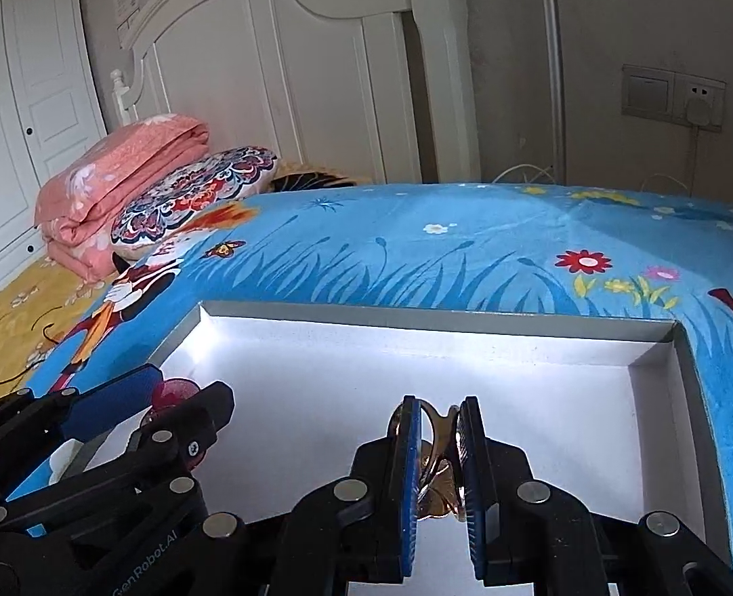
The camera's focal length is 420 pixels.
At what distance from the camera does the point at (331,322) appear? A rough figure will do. 0.24 meters
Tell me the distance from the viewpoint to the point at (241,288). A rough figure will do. 0.35 meters
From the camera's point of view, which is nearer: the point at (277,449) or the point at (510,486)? the point at (510,486)
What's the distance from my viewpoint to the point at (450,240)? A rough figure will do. 0.33 meters
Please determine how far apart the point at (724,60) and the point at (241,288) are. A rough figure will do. 0.73 meters
